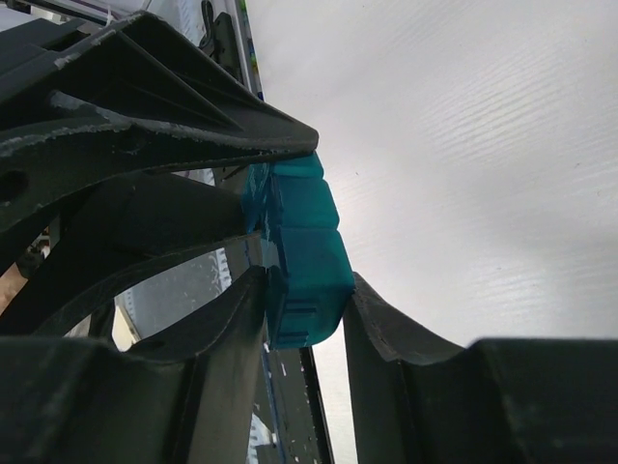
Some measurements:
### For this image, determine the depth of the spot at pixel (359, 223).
32 centimeters.

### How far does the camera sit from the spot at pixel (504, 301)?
23 centimeters.

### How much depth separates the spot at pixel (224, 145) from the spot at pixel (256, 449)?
30 centimeters.

